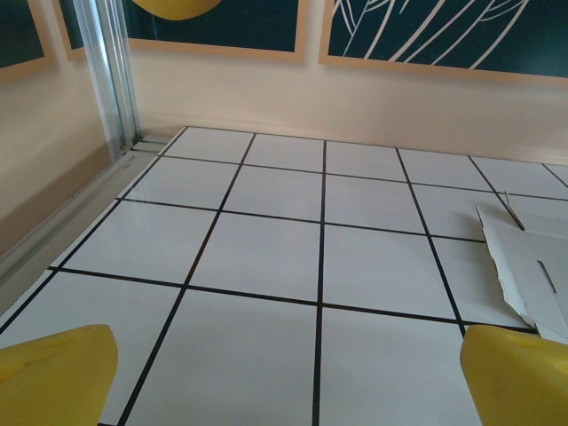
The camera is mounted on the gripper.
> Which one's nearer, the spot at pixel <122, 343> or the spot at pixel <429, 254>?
spot at pixel <122, 343>
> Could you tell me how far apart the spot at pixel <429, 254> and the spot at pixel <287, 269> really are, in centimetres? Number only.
12.8
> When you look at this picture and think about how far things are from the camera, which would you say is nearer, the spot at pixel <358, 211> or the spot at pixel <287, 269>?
spot at pixel <287, 269>
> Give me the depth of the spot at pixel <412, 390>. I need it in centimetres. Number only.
20.3
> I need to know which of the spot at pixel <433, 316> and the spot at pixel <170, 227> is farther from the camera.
spot at pixel <170, 227>
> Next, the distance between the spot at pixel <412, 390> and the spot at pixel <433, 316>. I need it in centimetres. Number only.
6.4
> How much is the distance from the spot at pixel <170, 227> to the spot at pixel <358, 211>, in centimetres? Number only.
18.3
